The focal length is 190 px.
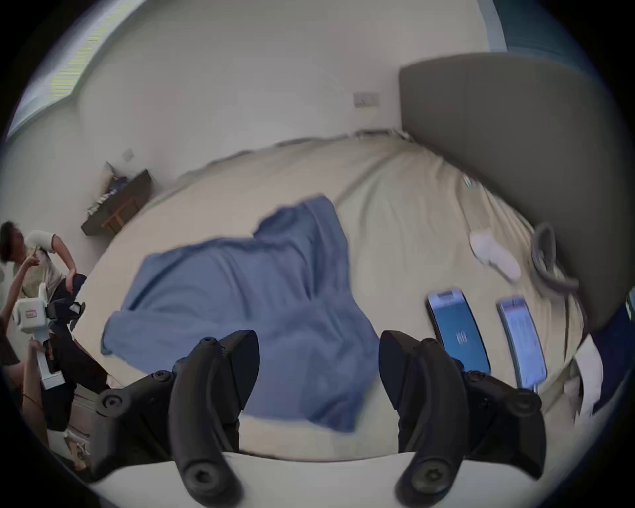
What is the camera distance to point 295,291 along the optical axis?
1.003 feet

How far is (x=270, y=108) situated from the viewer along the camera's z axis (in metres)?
1.015

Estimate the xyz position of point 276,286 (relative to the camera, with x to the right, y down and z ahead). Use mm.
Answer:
(-70, 56, 319)

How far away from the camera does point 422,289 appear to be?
0.275 m

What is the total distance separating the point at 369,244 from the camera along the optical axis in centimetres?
36.5

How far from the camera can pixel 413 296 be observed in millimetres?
270

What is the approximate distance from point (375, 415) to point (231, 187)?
88.0 centimetres

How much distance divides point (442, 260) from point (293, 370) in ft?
1.033

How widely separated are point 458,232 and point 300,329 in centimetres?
38.6

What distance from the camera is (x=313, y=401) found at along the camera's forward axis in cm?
18.5

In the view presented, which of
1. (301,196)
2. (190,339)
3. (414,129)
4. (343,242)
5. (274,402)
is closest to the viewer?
(274,402)

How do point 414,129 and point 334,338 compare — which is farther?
point 414,129

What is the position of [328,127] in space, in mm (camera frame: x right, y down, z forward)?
(76, -894, 1130)

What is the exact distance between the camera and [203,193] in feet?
2.539

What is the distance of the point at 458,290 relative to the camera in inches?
9.94

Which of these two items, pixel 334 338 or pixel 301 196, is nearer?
pixel 334 338

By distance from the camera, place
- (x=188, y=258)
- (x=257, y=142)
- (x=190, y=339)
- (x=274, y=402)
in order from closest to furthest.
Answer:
1. (x=274, y=402)
2. (x=190, y=339)
3. (x=188, y=258)
4. (x=257, y=142)

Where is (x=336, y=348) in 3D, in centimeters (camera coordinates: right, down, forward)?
(2.6, 12.6, 23.2)

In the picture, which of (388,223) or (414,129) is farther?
(414,129)

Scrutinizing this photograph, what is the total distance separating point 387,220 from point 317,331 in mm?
295

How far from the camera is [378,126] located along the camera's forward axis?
1106 millimetres

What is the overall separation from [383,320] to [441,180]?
55.0cm

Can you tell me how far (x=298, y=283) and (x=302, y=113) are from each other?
4.139 ft
